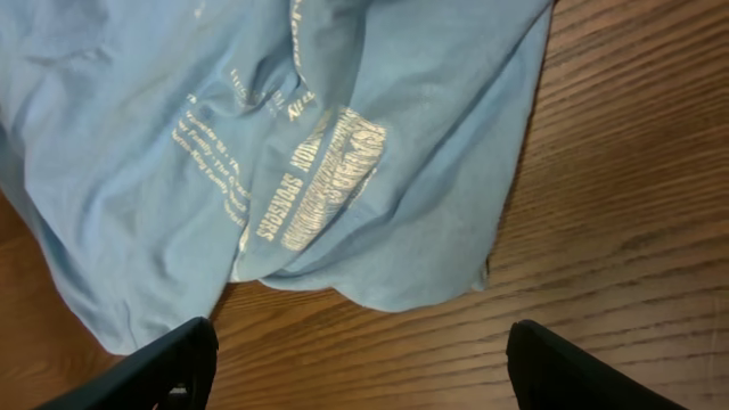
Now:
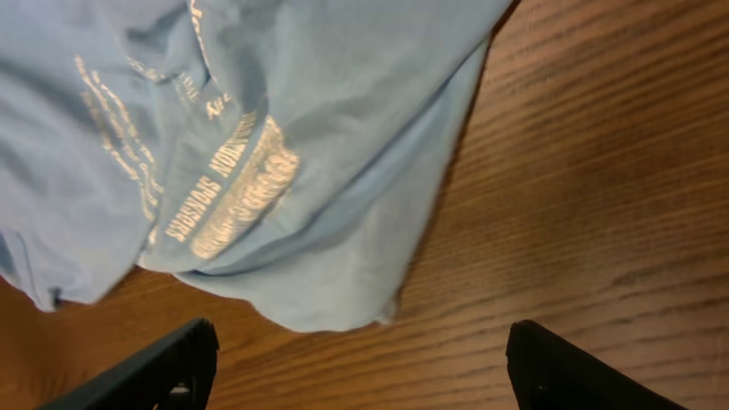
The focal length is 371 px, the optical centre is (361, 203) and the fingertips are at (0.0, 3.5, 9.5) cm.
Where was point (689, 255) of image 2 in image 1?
[688, 220]
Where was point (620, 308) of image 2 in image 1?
[627, 270]
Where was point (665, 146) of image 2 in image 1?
[666, 121]
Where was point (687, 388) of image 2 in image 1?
[689, 346]
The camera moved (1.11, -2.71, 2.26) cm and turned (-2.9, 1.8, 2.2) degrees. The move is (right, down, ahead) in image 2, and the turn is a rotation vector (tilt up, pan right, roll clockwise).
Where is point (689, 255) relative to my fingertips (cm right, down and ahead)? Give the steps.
Same point in image 1: (688, 220)
Lens distortion: small
Corrected for the turn = (688, 220) rotated by (2.9, -1.8, -2.2) degrees = (668, 189)
Shift in y = 189 - 255 = -66 px
Pixels from centre = 189 - 203 = -14 px
Depth = (focal length · move down - pixels from centre · move ahead) / shift = (371 · (-2.71) - (-14) · 2.26) / (-66) = (-1005.41 - (-31.64)) / (-66) = -973.77 / (-66) = 14.8 cm
Right of the camera ≈ 13.3 cm
Down from the camera ≈ 2.1 cm
From the fingertips = (right, down, depth) - fingertips = (13.3, 2.1, 14.8) - (0.0, 3.5, 9.5) = (13.3, -1.4, 5.3) cm
Between the fingers? no
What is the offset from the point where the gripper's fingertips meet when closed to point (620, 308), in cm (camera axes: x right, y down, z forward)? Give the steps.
Same point in image 1: (627, 270)
Lens distortion: small
Corrected for the turn = (627, 270) rotated by (2.9, -1.8, -2.2) degrees = (610, 240)
Shift in y = 240 - 308 = -68 px
Pixels from centre = 240 - 203 = 37 px
Depth = (focal length · move down - pixels from centre · move ahead) / shift = (371 · (-2.71) - 37 · 2.26) / (-68) = (-1005.41 - 83.62) / (-68) = -1089.03 / (-68) = 16.0 cm
Right of the camera = (x - centre x) · depth / focal length = (620 - 361) · 16.0 / 371 = 11.2 cm
Down from the camera = (y - centre y) · depth / focal length = (308 - 203) · 16.0 / 371 = 4.5 cm
From the fingertips = (right, down, depth) - fingertips = (11.2, 4.5, 16.0) - (0.0, 3.5, 9.5) = (11.2, 1.0, 6.5) cm
Between the fingers? no
